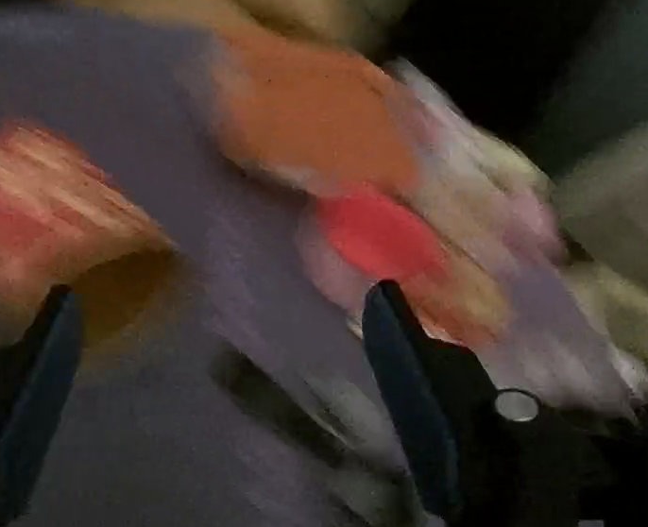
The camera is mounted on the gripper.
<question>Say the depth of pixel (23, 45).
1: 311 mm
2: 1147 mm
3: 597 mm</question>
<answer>1: 311 mm</answer>
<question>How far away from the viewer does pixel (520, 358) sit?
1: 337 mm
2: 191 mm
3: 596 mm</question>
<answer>1: 337 mm</answer>
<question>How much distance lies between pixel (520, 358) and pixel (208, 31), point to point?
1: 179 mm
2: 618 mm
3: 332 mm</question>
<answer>3: 332 mm</answer>
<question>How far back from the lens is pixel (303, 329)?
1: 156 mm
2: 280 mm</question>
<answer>2: 280 mm</answer>
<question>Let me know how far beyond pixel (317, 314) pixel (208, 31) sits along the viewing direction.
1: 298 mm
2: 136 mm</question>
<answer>2: 136 mm</answer>
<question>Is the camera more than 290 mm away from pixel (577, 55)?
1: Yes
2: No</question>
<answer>1: Yes</answer>
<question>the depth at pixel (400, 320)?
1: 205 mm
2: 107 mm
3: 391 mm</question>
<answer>2: 107 mm</answer>
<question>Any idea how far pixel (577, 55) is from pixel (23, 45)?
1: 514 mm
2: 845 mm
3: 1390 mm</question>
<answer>1: 514 mm</answer>
